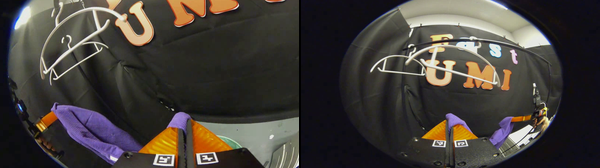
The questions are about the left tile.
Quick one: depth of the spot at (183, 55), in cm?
72.9 cm

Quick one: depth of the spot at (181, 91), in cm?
99.0 cm

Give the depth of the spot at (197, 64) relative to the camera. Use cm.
71.6 cm

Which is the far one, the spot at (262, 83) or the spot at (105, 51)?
The spot at (105, 51)

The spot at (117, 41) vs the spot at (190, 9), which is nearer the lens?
The spot at (190, 9)

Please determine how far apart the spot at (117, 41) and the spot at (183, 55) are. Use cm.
63.4 cm

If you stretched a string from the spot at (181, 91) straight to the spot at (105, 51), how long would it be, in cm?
85.8 cm

